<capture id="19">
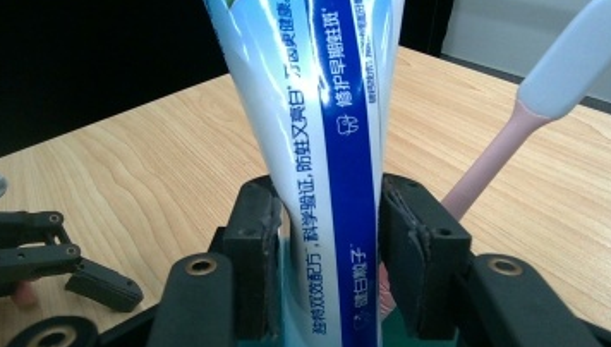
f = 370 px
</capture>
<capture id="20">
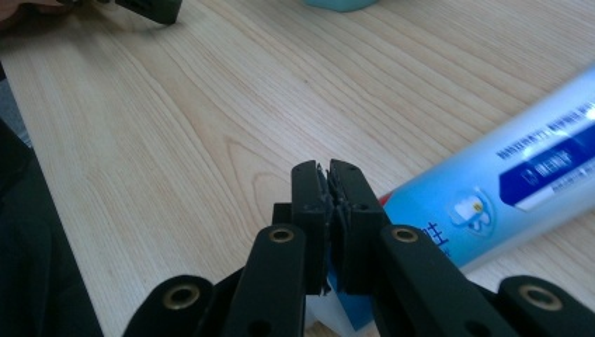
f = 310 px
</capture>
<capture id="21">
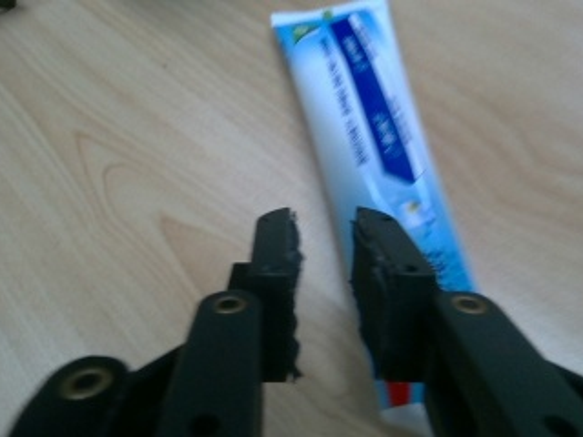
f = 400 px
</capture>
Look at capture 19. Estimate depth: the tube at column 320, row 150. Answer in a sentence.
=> Looking through the camera, the tube at column 320, row 150 is about 7.5 cm away.
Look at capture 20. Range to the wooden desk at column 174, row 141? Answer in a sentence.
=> Along the camera's viewing axis, the wooden desk at column 174, row 141 is 18.0 cm out.
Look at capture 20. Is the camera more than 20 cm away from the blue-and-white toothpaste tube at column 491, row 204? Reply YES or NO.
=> NO
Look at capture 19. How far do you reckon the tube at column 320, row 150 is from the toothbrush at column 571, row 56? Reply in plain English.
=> Straight-line distance, the tube at column 320, row 150 to the toothbrush at column 571, row 56: 6.7 cm.
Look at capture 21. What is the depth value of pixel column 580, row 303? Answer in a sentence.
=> The picture puts pixel column 580, row 303 at a depth of 14.0 cm.
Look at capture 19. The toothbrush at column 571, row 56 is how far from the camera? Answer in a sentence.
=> Judging by eye, the toothbrush at column 571, row 56 is 9.2 cm from the camera.
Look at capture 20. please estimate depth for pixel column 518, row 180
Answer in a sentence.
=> Looking through the camera, pixel column 518, row 180 is about 10.6 cm away.
